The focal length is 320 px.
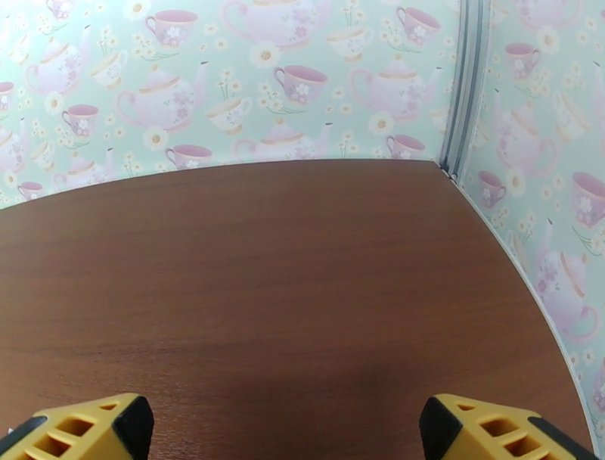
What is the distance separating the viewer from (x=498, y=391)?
0.569 ft

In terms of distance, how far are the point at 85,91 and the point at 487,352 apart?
55.0cm

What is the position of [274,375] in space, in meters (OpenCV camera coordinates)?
(-0.014, 0.079, 0.194)

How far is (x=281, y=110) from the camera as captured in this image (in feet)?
1.306

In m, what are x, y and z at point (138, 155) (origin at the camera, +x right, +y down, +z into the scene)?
(-0.230, -0.141, 0.409)

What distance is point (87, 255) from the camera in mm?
278

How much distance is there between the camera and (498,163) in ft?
1.178

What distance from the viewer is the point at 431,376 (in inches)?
7.46

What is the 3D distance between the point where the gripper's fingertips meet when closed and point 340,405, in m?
0.103

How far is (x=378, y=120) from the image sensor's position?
0.421 m

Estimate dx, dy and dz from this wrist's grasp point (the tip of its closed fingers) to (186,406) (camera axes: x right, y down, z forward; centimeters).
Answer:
(-7.1, 4.8, 8.5)

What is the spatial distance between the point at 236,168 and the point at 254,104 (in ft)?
0.303

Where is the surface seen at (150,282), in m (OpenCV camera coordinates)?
(-0.124, 0.026, 0.252)

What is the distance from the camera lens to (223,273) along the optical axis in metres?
0.261

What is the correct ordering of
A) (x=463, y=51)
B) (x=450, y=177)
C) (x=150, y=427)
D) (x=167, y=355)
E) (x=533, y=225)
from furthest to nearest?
(x=450, y=177), (x=463, y=51), (x=533, y=225), (x=167, y=355), (x=150, y=427)

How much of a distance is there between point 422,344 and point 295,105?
13.18 inches

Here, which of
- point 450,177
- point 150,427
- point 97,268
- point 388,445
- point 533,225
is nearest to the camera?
point 150,427

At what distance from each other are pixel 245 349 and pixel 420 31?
0.440m

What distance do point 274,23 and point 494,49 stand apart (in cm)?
30.8

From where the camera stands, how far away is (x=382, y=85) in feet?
1.264

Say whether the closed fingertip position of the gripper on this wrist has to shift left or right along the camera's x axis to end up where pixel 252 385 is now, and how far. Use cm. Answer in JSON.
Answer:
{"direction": "left", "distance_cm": 2.9}

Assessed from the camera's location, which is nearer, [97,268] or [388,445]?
[388,445]

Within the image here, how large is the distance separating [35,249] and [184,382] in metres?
0.280

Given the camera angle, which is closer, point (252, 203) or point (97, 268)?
point (97, 268)

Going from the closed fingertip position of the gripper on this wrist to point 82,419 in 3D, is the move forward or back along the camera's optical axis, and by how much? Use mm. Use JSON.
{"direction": "back", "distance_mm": 26}

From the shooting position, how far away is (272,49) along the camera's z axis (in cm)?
34.0

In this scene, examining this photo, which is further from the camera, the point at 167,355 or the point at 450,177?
the point at 450,177
